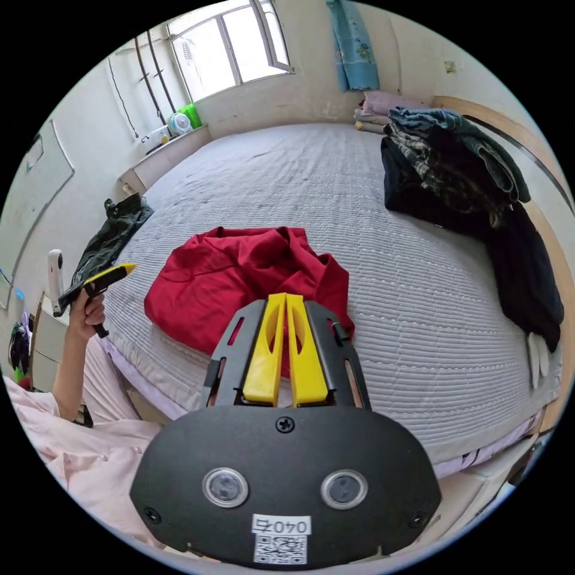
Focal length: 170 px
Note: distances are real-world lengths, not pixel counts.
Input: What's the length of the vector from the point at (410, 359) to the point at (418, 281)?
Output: Around 5.6 inches.
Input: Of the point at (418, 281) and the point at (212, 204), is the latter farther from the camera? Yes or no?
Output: yes
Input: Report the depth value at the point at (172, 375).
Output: Roughly 9.5 inches.
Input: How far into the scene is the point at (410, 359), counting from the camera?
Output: The point at (410, 359) sits about 7.7 inches away.
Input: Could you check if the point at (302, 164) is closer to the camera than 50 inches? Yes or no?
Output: yes
